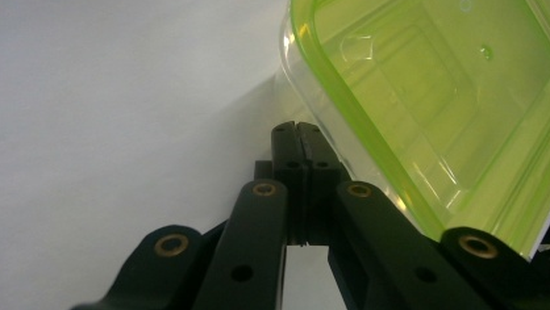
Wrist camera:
Prompt: How far into the scene is the spot at column 382, row 241, counting from the camera? Report lengths in centimetres.
Response: In this image, the depth of the spot at column 382, row 241 is roughly 5.8 cm.

Prompt: How far into the scene is the spot at column 98, row 231, counting from the camera? Report lengths in centimetres.
Response: In this image, the depth of the spot at column 98, row 231 is roughly 9.0 cm.

Prompt: How far into the scene is the spot at column 88, row 61, counting from the camera? Report lengths in centimetres.
Response: In this image, the depth of the spot at column 88, row 61 is roughly 9.7 cm.

Prompt: How far into the scene is the spot at column 287, row 114, counting from the camera? Report lengths in centimetres.
Response: In this image, the depth of the spot at column 287, row 114 is roughly 11.2 cm.

Prompt: How far into the scene is the spot at column 391, row 36, counting from the camera? Report lengths in centimetres.
Response: In this image, the depth of the spot at column 391, row 36 is roughly 14.6 cm.

Prompt: How far into the scene is the spot at column 273, row 277, counting from the camera? Report lengths in centimetres.
Response: In this image, the depth of the spot at column 273, row 277 is roughly 5.1 cm.

